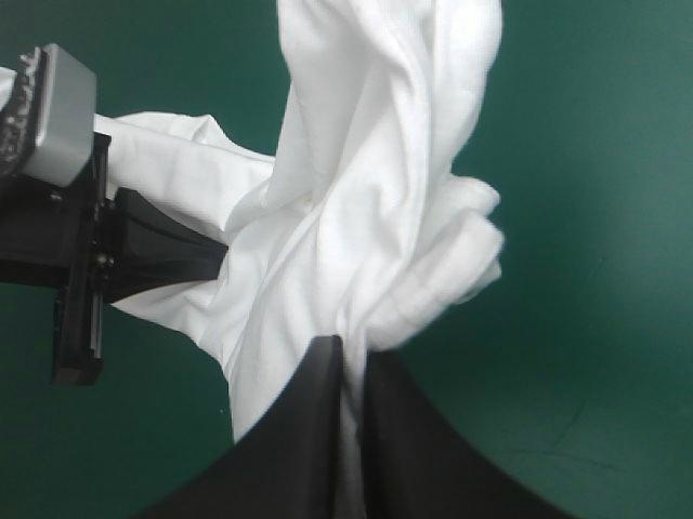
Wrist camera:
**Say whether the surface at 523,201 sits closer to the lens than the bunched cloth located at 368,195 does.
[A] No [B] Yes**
A

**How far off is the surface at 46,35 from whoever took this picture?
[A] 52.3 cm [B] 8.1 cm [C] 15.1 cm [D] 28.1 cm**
A

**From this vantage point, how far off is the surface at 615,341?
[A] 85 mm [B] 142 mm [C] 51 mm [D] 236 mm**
D

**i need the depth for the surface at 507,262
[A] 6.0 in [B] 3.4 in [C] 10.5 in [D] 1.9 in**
C

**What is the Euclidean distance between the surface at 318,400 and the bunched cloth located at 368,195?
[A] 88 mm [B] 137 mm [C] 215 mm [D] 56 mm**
D

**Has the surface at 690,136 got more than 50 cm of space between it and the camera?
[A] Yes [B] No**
B

